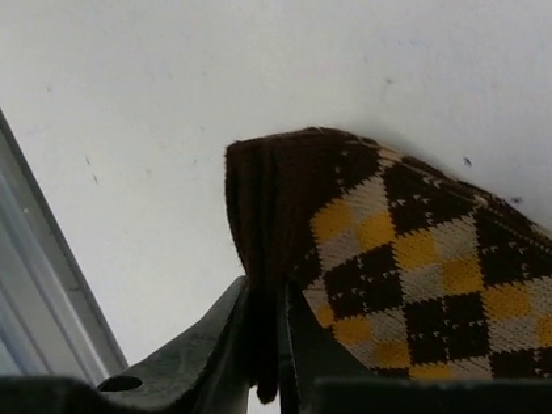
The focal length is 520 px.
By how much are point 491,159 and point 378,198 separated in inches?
1.26

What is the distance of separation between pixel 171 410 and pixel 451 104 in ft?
0.367

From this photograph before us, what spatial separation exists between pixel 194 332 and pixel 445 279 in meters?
0.079

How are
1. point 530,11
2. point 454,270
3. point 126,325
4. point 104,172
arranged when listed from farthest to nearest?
point 126,325 > point 104,172 > point 454,270 > point 530,11

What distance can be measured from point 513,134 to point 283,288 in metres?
0.073

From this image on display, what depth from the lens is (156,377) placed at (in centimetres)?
7.7

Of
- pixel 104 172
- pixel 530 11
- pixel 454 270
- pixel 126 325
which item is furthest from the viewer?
pixel 126 325

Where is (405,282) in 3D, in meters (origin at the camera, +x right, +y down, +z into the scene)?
(0.038, 0.022, 0.150)

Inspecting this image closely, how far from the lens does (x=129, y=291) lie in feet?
0.739

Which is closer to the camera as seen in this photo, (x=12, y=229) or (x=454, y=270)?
(x=454, y=270)

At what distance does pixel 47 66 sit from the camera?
7.43 inches

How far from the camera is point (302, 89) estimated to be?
0.501ft

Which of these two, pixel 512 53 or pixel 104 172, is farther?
pixel 104 172

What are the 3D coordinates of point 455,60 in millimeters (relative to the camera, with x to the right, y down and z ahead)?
(46, -37, 132)

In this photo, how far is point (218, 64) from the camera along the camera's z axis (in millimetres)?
160

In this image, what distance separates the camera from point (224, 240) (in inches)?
7.48

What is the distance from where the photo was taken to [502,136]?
0.135 meters

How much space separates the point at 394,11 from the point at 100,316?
19.3cm

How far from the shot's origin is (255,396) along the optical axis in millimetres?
222

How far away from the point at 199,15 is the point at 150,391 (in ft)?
0.391

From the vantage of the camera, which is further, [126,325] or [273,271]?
[126,325]

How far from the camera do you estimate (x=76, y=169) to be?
206mm

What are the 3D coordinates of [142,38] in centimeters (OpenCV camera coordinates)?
(-4.3, -5.4, 16.8)
